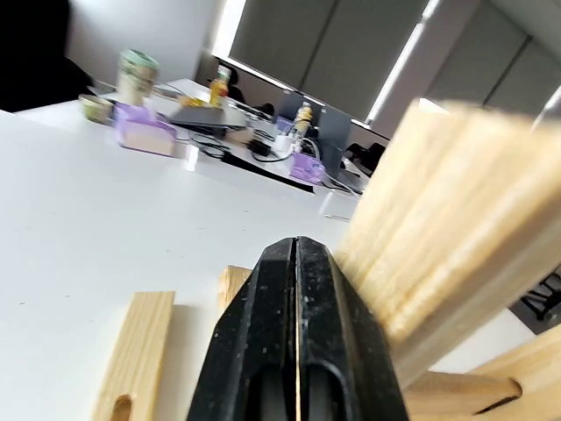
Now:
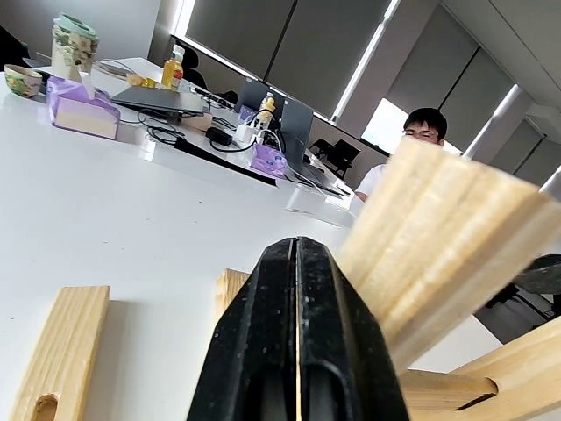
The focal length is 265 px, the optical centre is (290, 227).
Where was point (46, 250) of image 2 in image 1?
[119, 259]
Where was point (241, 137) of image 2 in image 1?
[280, 147]
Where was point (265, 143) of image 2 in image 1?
[302, 151]
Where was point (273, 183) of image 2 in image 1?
[311, 190]
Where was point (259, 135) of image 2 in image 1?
[297, 144]
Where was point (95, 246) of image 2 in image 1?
[159, 254]
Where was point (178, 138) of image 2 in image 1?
[224, 151]
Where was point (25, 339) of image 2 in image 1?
[104, 341]
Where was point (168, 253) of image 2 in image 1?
[221, 261]
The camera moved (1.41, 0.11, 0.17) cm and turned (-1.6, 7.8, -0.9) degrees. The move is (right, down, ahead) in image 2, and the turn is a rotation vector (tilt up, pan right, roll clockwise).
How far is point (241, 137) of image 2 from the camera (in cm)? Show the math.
Match in image 1: (280, 147)
Lens distortion: small
With the camera's turn undone = (280, 147) rotated by (1.6, -7.8, 0.9) degrees = (245, 137)
Disparity in x = 245 - 241 = 4 px, too small to triangulate
Estimated depth ~ 95.0 cm
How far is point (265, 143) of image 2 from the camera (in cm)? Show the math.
Match in image 1: (302, 151)
Lens distortion: small
With the camera's turn undone = (302, 151) rotated by (1.6, -7.8, 0.9) degrees = (267, 143)
Disparity in x = 267 - 265 = 2 px, too small to triangulate
Estimated depth ~ 97.7 cm
